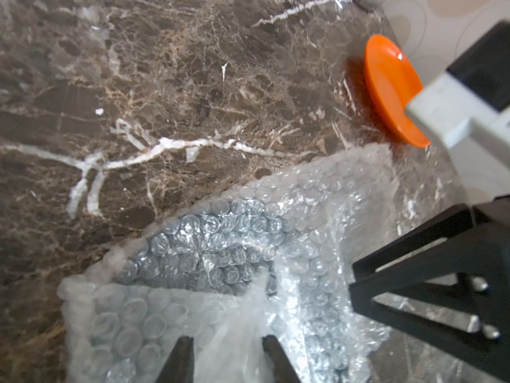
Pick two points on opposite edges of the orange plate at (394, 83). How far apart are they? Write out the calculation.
Real span ≈ 14.7 cm
Edge pixels: (371, 36), (422, 147)
Span in pixels = sqrt((422 - 371)^2 + (147 - 36)^2) = 122 px
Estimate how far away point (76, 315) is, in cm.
10.7
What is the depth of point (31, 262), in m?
0.10
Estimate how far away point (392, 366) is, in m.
0.21
